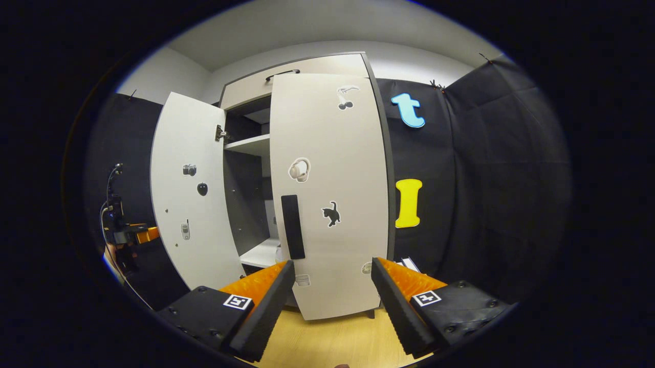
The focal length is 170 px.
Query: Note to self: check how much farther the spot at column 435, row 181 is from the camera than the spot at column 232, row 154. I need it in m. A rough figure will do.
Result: About 0.33 m.
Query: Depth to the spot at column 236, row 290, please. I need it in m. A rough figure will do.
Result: About 0.08 m.
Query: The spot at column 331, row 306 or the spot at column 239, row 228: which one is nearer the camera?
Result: The spot at column 331, row 306.
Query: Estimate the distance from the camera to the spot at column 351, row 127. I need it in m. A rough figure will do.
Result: About 0.36 m.
